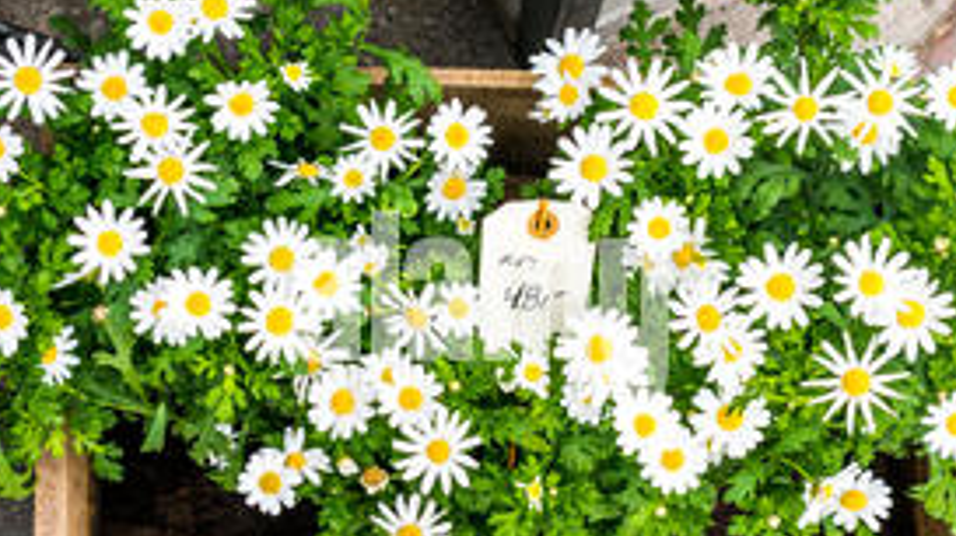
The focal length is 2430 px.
(1) How wide is the white daisy flower at (856, 383) from the gripper's point of view? Report lengths in cm. No need to be exact. Just the number.
Solution: 4
(2) What distance is there between the plant tag at (534, 271) and the white daisy flower at (856, 383)? Report lengths in cm. No need to be exact. Just the number.
Solution: 14
(3) will need to grip the plant tag, how wide is it
Report lengths in cm. No need to be exact. Just the number.
Solution: 5
(4) Quick one: depth of the white daisy flower at (856, 383)? Report lengths in cm. No need to be exact. Just the number.
Solution: 99
